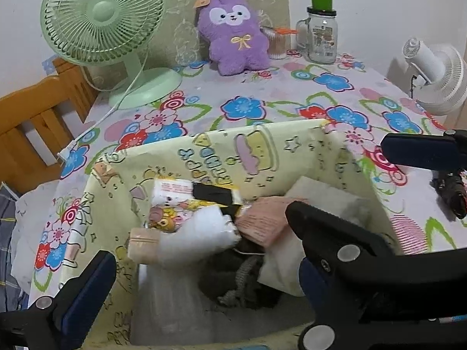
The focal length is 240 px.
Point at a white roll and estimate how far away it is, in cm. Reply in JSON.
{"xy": [203, 238], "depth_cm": 17.3}
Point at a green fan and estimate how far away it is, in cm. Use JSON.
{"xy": [102, 13], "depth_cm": 26.6}
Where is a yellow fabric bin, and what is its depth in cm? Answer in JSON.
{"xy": [242, 148], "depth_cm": 18.3}
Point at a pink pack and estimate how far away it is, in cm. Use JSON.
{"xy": [262, 222], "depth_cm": 15.8}
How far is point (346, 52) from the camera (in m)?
0.57
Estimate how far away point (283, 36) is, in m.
0.47
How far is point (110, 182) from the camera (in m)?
0.19
